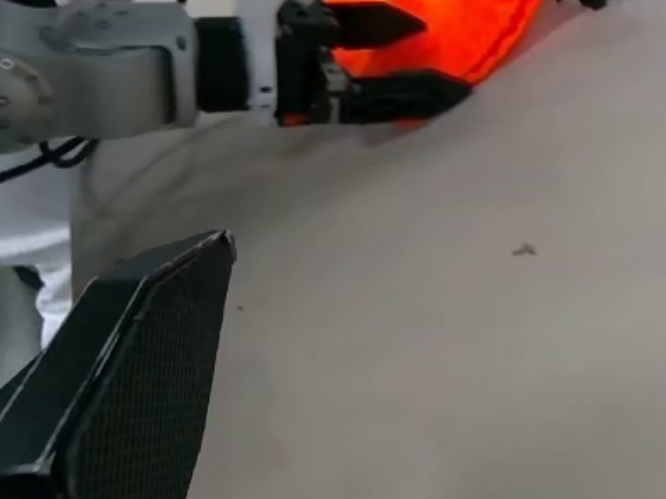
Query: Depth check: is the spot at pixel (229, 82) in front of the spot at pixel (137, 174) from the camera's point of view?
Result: Yes.
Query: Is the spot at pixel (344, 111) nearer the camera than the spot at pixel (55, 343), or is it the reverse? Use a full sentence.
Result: For the spot at pixel (344, 111) versus the spot at pixel (55, 343), closer to the camera is the spot at pixel (55, 343).
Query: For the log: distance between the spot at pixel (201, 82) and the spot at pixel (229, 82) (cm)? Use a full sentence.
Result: The real-world distance between the spot at pixel (201, 82) and the spot at pixel (229, 82) is approximately 1.3 cm.
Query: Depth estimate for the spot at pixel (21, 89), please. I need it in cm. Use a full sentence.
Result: The spot at pixel (21, 89) appears at a camera distance of 29.5 cm.
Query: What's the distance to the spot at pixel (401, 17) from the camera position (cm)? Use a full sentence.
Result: The spot at pixel (401, 17) sits 37.6 cm from the camera.
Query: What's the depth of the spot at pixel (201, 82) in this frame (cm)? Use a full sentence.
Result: The distance from the camera to the spot at pixel (201, 82) is 32.6 cm.
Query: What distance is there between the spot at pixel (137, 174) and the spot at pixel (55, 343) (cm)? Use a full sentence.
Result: The Euclidean distance from the spot at pixel (137, 174) to the spot at pixel (55, 343) measures 36.1 cm.
